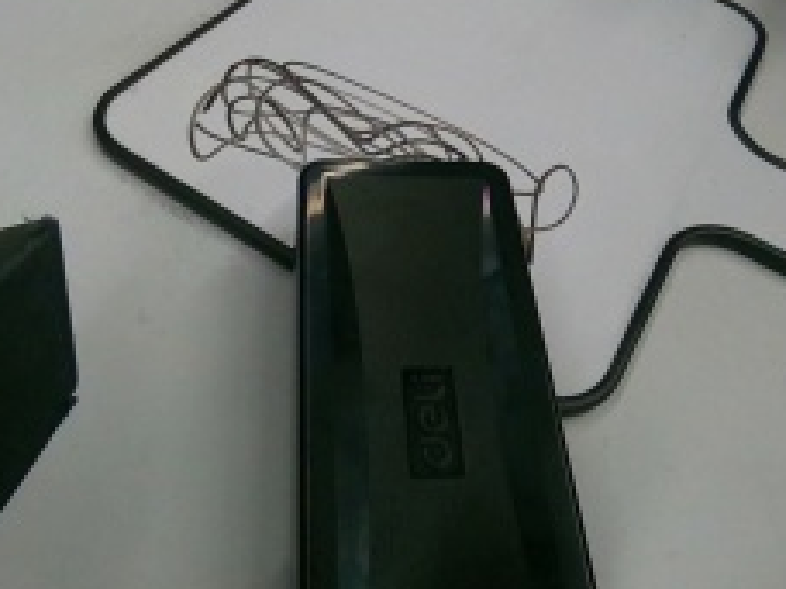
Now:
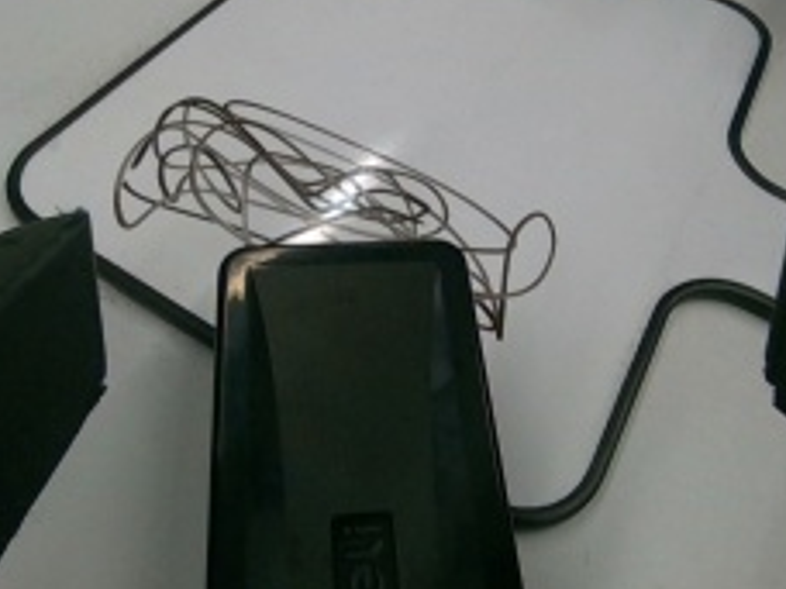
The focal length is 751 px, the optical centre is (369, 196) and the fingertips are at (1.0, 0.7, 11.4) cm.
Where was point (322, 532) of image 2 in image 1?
[394, 378]
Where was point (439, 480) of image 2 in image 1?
[491, 343]
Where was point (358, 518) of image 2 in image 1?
[423, 370]
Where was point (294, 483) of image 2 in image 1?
[369, 340]
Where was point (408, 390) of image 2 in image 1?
[463, 276]
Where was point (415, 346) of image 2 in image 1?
[468, 242]
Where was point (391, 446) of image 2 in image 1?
[450, 316]
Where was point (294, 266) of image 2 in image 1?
[365, 176]
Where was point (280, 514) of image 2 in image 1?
[358, 364]
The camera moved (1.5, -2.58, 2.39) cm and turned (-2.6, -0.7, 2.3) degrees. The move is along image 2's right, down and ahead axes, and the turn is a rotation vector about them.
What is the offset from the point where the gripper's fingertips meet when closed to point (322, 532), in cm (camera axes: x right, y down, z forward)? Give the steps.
In image 1: (394, 378)
Lens distortion: small
Without the rotation = (394, 378) rotated by (2.6, 0.7, -2.3) degrees = (409, 341)
Disparity in y = 341 - 532 = -191 px
Pixels from centre = 341 - 196 = 145 px
Depth = (focal length * move down - pixels from centre * move ahead) / disparity = (751 * (-2.58) - 145 * 2.39) / (-191) = (-1937.58 - 346.55) / (-191) = -2284.13 / (-191) = 12.0 cm
Right of the camera = (x - centre x) * depth / focal length = (322 - 369) * 12.0 / 751 = -0.8 cm
Down from the camera = (y - centre y) * depth / focal length = (532 - 196) * 12.0 / 751 = 5.4 cm
From the fingertips = (right, down, depth) - fingertips = (-0.8, 5.4, 12.0) - (1.0, 0.7, 11.4) = (-1.8, 4.7, 0.6) cm
Between the fingers? no
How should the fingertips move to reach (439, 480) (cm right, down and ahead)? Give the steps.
In image 1: (491, 343)
Lens distortion: small
Without the rotation = (491, 343) rotated by (2.6, 0.7, -2.3) degrees = (505, 303)
Disparity in y = 303 - 480 = -177 px
Pixels from centre = 303 - 196 = 107 px
Depth = (focal length * move down - pixels from centre * move ahead) / disparity = (751 * (-2.58) - 107 * 2.39) / (-177) = (-1937.58 - 255.73) / (-177) = -2193.31 / (-177) = 12.4 cm
Right of the camera = (x - centre x) * depth / focal length = (439 - 369) * 12.4 / 751 = 1.2 cm
Down from the camera = (y - centre y) * depth / focal length = (480 - 196) * 12.4 / 751 = 4.7 cm
From the fingertips = (right, down, depth) - fingertips = (1.2, 4.7, 12.4) - (1.0, 0.7, 11.4) = (0.2, 4.0, 1.0) cm
Between the fingers? no
